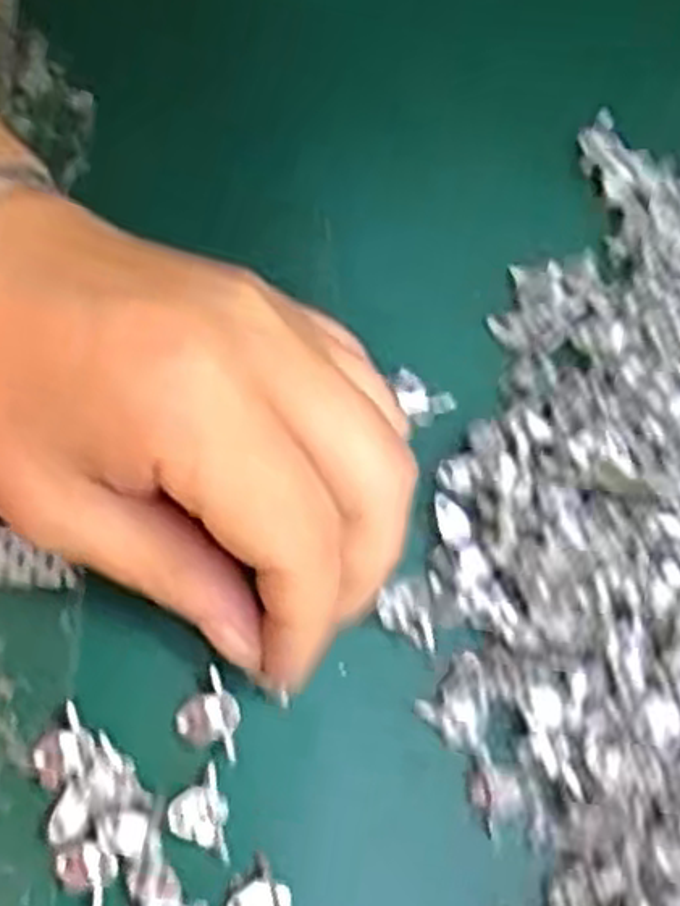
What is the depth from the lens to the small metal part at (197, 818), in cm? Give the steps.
Opposite edges: (214, 762), (214, 856)
Actual span across the line of sight ≈ 2.0 cm
Span in pixels = 856 - 762 = 94 px
Focal length ≈ 1110 px
Distance = focal length × actual span / span in pixels = 1110 × 2.0 / 94 = 23.6 cm
